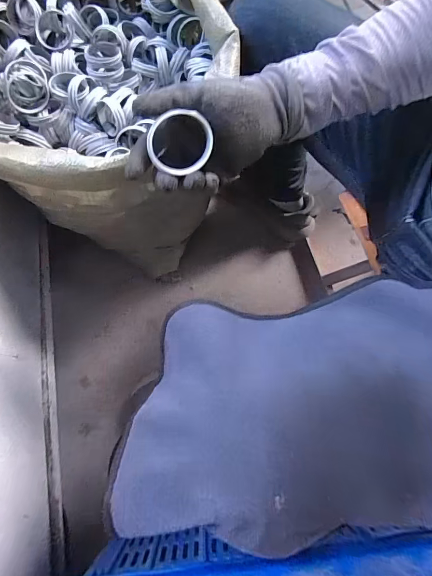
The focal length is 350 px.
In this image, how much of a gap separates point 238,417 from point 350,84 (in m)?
0.303

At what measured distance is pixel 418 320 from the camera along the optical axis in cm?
34.5

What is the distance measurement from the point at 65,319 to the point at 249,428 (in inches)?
23.32

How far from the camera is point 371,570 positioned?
0.394 meters

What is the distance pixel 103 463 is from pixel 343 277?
622 mm

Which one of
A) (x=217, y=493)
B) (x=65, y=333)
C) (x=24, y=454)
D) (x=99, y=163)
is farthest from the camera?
(x=65, y=333)

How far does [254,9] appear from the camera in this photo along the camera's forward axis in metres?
0.399

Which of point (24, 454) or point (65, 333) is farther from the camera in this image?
point (65, 333)

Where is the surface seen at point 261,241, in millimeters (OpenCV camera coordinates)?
(96, -122, 819)

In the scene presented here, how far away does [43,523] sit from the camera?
0.582 metres

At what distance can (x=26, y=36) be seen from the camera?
47.3cm

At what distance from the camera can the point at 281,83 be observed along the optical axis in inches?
12.02

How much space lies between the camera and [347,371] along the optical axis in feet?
1.038

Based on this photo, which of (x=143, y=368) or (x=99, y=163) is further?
(x=143, y=368)

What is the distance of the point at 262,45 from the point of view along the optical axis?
0.410 meters

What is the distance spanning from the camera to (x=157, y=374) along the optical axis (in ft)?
2.449

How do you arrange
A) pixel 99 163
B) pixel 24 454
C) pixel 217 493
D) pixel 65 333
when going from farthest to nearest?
pixel 65 333 → pixel 24 454 → pixel 99 163 → pixel 217 493

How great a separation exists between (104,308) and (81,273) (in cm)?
9.2

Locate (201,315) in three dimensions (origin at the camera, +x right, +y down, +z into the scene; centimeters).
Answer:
(-1.8, 1.8, 34.7)

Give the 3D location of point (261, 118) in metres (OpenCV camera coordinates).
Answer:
(0.041, -0.161, 0.307)

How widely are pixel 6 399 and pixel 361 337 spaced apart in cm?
48.4

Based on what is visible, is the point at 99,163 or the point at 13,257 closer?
the point at 99,163

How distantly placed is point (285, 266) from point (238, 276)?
0.110 meters
